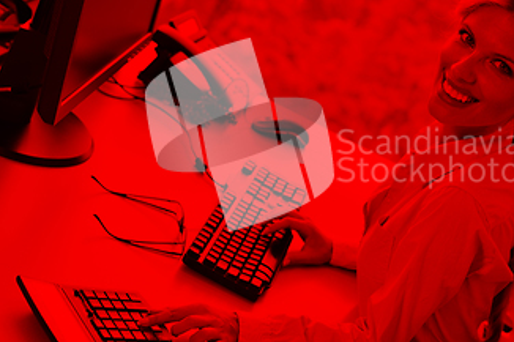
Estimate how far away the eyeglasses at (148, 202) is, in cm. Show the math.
Edge pixels: (93, 214), (185, 241)
Actual size ≈ 17.3 cm
Size in the image = sqrt((185 - 93)^2 + (241 - 214)^2) = 96 px
Focal length ≈ 610 px
Depth = focal length * actual size / size in the image = 610 * 17.3 / 96 = 109.9 cm
